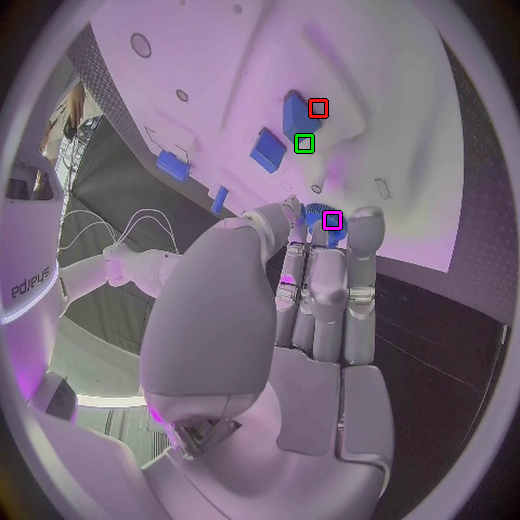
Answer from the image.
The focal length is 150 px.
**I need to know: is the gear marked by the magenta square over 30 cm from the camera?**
No.

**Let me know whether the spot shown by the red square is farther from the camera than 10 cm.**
No.

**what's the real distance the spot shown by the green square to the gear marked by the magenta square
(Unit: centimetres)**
The distance is about 9 cm.

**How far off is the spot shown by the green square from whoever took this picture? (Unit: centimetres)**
About 9 cm from the camera.

